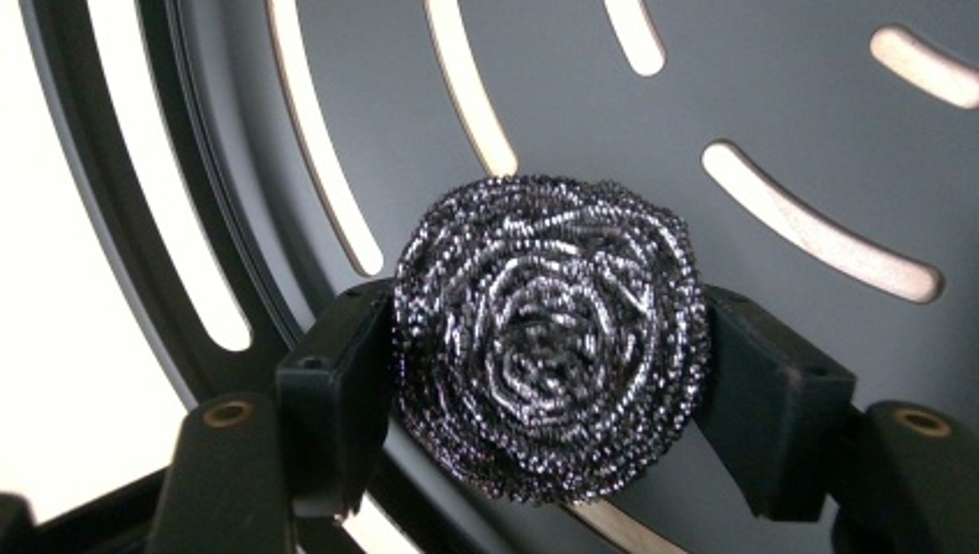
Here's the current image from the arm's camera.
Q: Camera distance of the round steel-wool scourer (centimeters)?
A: 6.7
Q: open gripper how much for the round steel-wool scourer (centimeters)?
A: 4.4
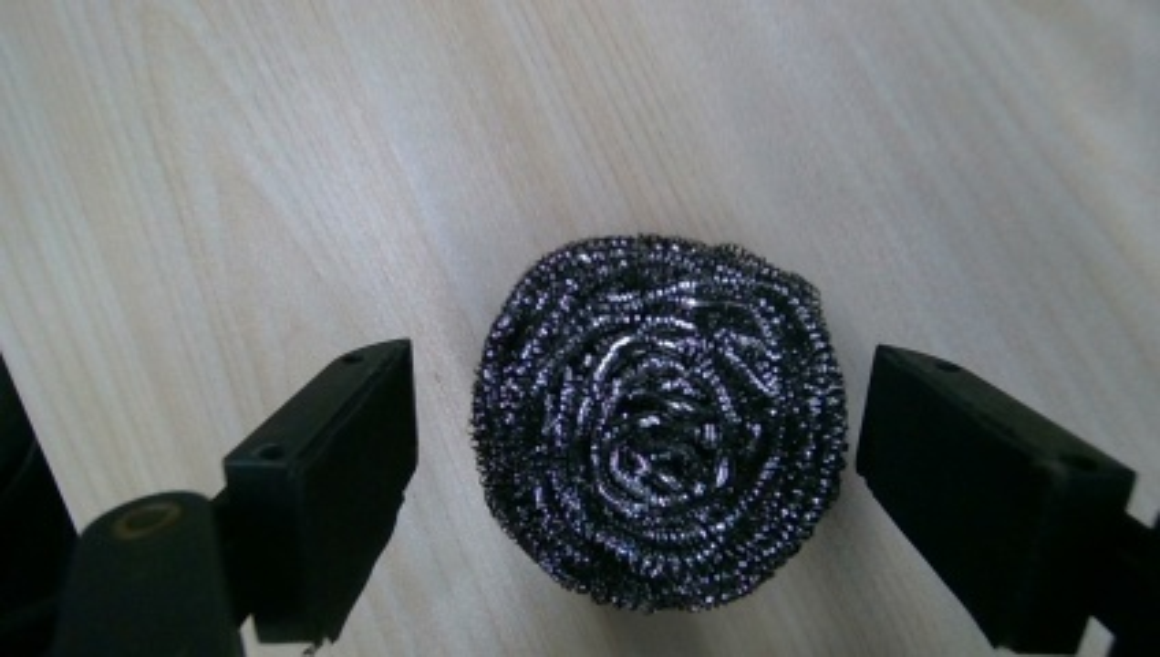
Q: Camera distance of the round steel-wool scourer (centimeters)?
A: 8.2
